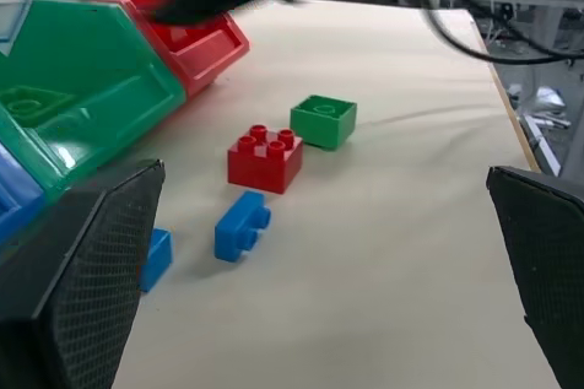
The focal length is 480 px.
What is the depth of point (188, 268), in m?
0.20
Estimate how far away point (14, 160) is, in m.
0.19
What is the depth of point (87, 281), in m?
0.07
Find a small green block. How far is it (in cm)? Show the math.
Position in the image: (324, 122)
Edges: (291, 115), (353, 129)
Span in pixels = sqrt((353 - 291)^2 + (129 - 115)^2) = 64 px
True span ≈ 4.3 cm
Distance = focal length * true span / span in pixels = 480 * 4.3 / 64 = 32.2 cm
